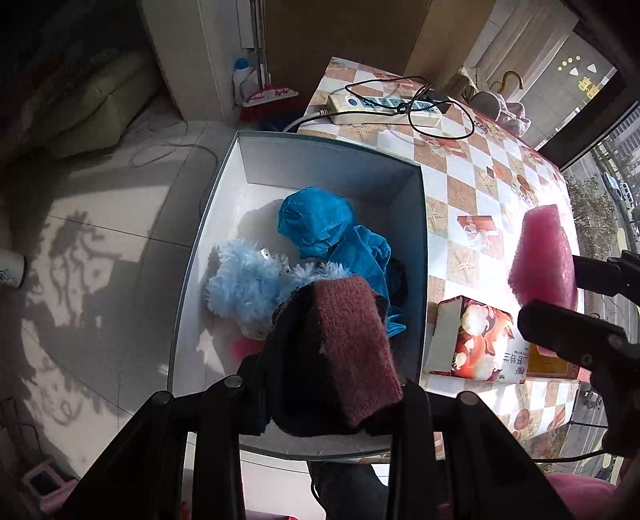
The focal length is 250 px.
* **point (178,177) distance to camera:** 914 millimetres
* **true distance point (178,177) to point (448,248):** 1070 millimetres
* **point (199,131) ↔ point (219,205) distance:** 1097 millimetres
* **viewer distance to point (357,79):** 399 millimetres
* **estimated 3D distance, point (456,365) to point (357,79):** 548 millimetres
